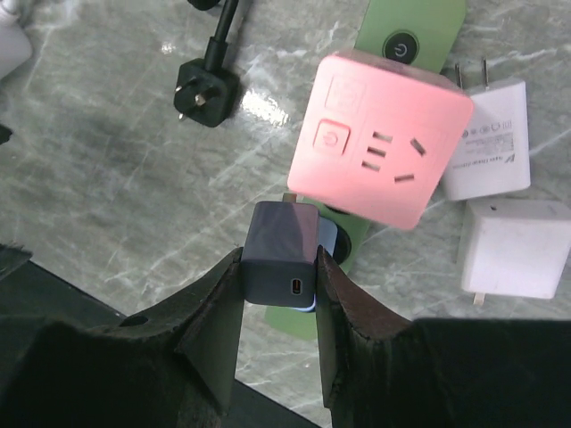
Operator: Pick the nearer of the spot at (x=244, y=151) and the spot at (x=475, y=127).
Robot: spot at (x=475, y=127)
Operator: Is the spot at (x=359, y=393) in excess of 2.6 centimetres from the lens? (yes/no)
Robot: Yes.
Operator: distance from the white adapter at (x=489, y=138) to the spot at (x=359, y=393) in centimetres?
Robot: 17.1
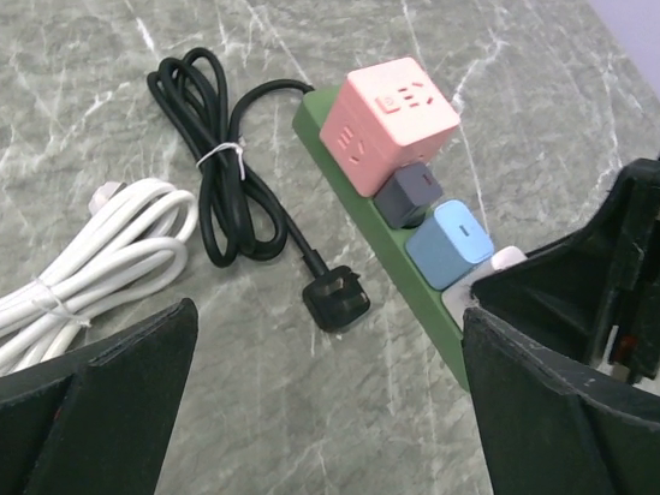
Operator: Pick the nearer of the spot at (x=196, y=326) and the loose black plug at (x=338, y=297).
Robot: spot at (x=196, y=326)
Operator: Is the strip at (x=387, y=249) in excess of 10 centimetres from the lens? (yes/no)
Robot: Yes.
Operator: distance from the loose black plug at (x=338, y=297) to the strip at (x=387, y=249) in centimetres?
Robot: 6.0
